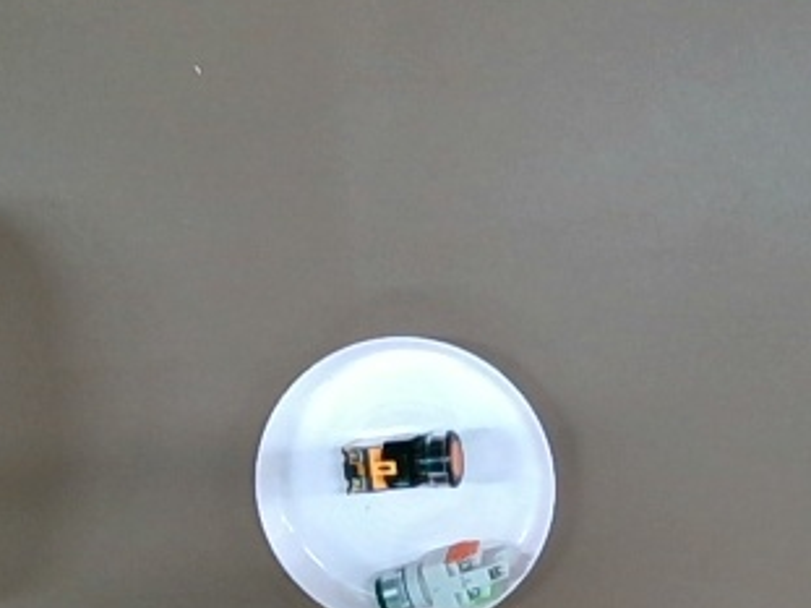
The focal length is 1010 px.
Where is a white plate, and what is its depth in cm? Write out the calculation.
Pixel: (379, 387)
Opposite edges: (303, 587), (509, 381)
Size in pixels = √((509 - 303)² + (587 - 381)²) = 291 px
Real size ≈ 18.3 cm
Distance from the camera = focal length × real size / size in pixels = 1010 × 18.3 / 291 = 63.5 cm
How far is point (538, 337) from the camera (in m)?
0.618
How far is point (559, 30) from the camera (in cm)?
59.1
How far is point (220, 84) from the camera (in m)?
0.605
